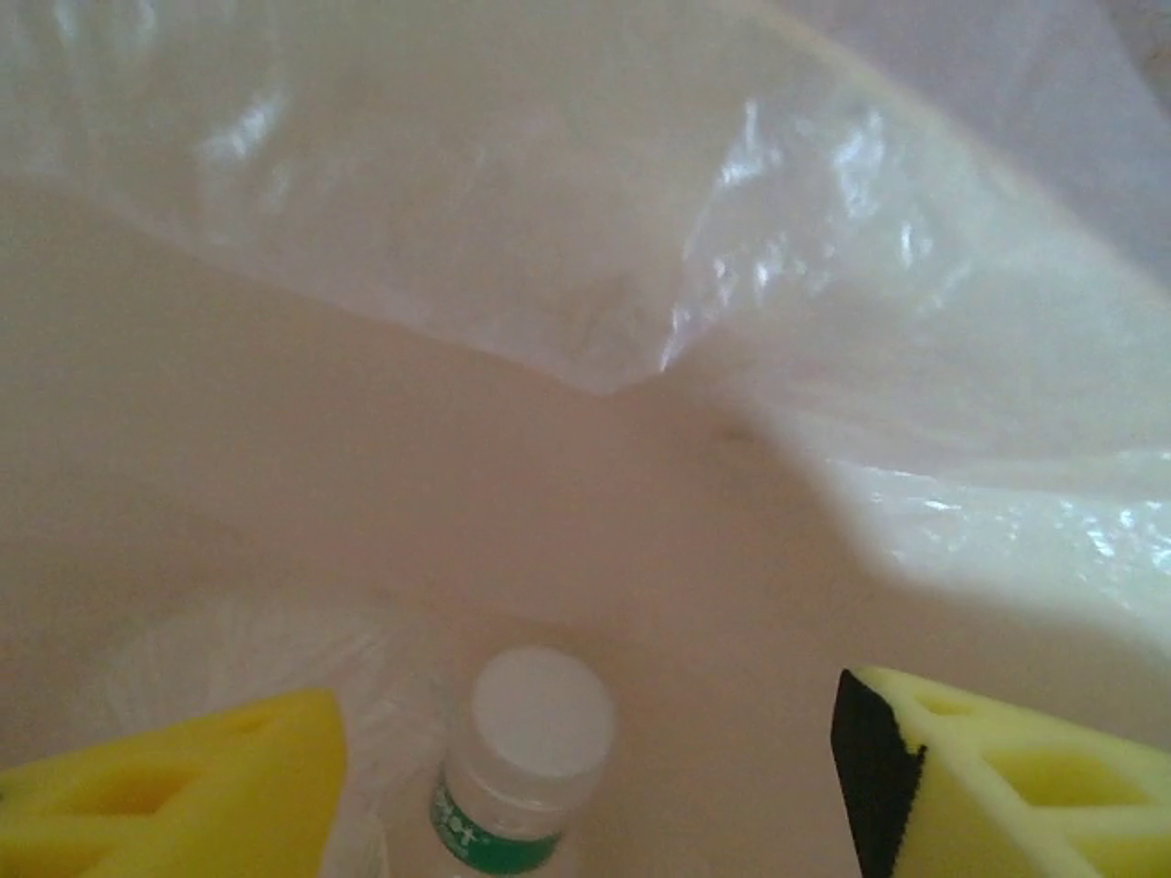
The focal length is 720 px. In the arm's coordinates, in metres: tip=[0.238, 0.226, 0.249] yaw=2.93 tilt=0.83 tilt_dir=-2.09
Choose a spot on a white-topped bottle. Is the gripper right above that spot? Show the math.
White-topped bottle: pixel (531, 763)
Going straight down, the gripper lands at: (499, 699)
Offset right in the picture ≈ 0.007 m
Offset up in the picture ≈ -0.013 m
Picture right, in the arm's axes = (cos(yaw), sin(yaw)) = (cos(2.93), sin(2.93)) = (-0.978, 0.210)
Picture up, in the arm's axes = (-sin(yaw), cos(yaw)) = (-0.210, -0.978)
Move = offset right · picture right + offset up · picture up = 0.007 · (-0.978, 0.210) + (-0.013) · (-0.210, -0.978) = (-0.004, 0.014) m
New position = tip + move = (0.238, 0.226) + (-0.004, 0.014) = (0.234, 0.240) m
Distance to move = √((-0.004)² + 0.014²) = 0.015 m
Lined up (within 0.02 m)? 0.015 < 0.02, so yes
